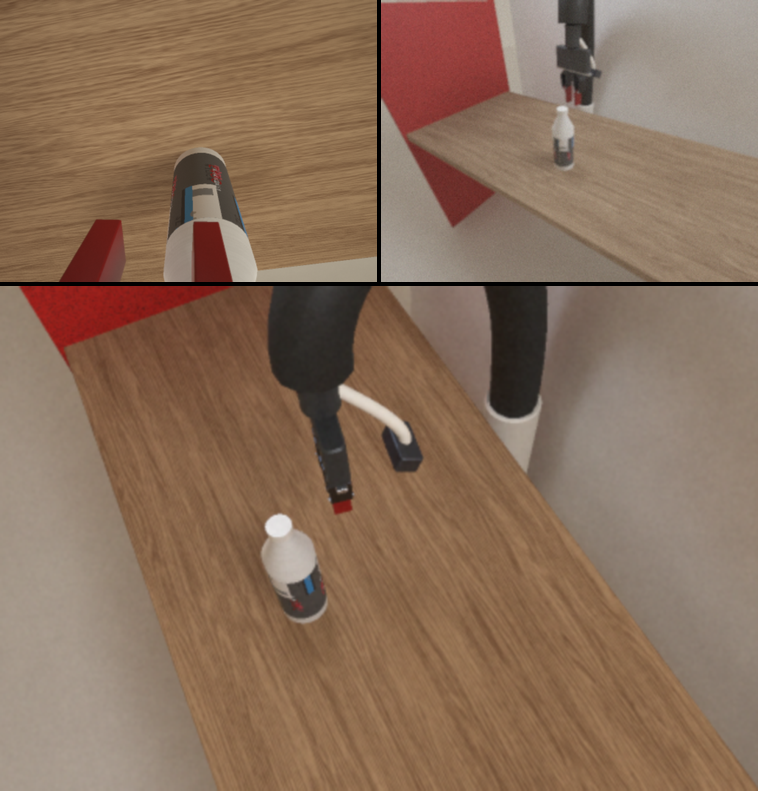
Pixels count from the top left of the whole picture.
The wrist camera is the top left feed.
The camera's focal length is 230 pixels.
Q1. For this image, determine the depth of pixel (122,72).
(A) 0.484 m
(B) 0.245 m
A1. (B)

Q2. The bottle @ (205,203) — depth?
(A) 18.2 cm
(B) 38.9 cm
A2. (A)

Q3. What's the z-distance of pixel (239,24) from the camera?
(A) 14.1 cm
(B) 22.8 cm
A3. (B)

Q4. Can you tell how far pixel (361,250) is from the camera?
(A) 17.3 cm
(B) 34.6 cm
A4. (B)

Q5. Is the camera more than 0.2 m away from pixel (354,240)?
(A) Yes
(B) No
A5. (A)

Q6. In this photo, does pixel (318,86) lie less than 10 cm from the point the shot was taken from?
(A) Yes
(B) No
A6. (B)

